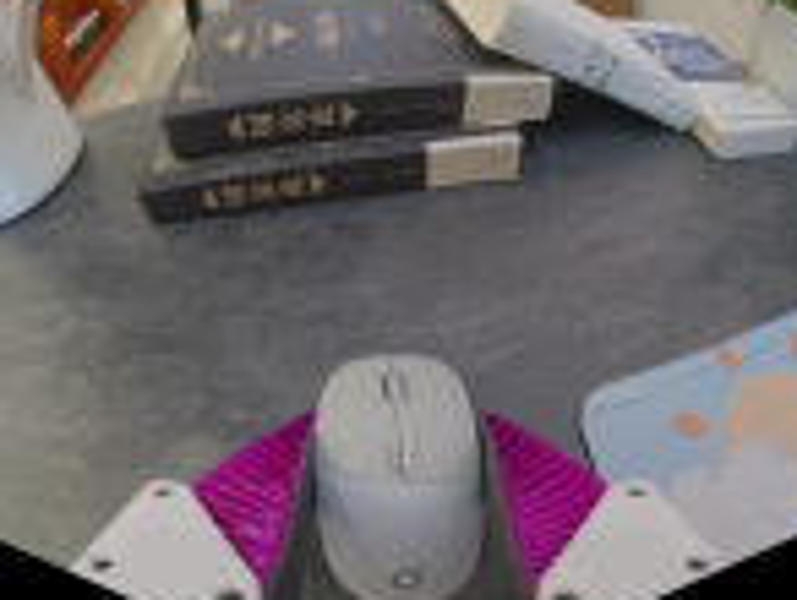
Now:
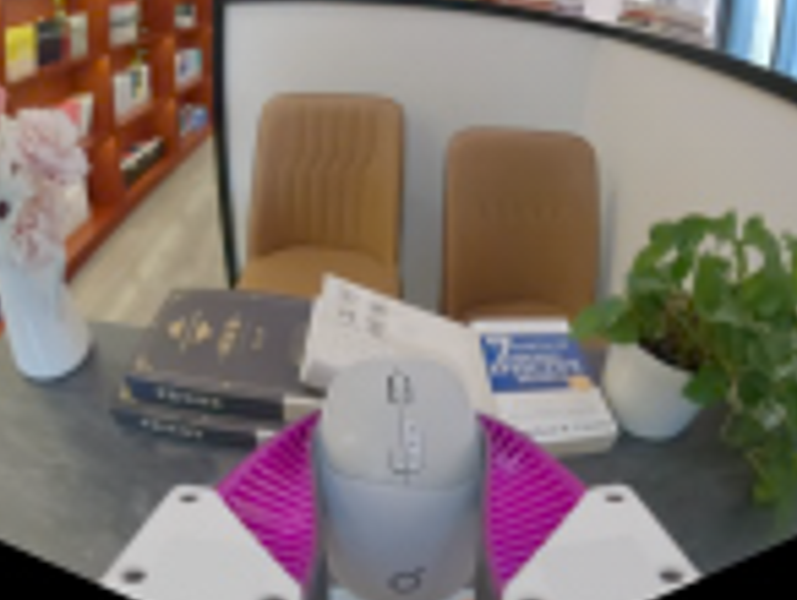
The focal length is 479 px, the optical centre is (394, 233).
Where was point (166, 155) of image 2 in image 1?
[107, 25]
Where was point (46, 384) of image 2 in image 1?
[20, 221]
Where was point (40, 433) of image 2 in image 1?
[23, 299]
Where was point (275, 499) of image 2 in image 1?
on the gripper
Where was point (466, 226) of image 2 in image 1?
out of view
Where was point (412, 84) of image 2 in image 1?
out of view
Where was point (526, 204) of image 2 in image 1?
out of view
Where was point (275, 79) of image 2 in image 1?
out of view
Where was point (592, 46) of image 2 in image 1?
out of view
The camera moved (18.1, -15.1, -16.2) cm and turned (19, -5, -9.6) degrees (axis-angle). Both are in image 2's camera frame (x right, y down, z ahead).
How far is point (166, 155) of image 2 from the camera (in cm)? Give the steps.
In image 1: (107, 25)
Lens distortion: too large to triangulate
Depth by eye ≈ 294.3 cm
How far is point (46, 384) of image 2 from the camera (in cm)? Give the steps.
In image 1: (20, 221)
Lens distortion: too large to triangulate
Depth by eye ≈ 46.4 cm
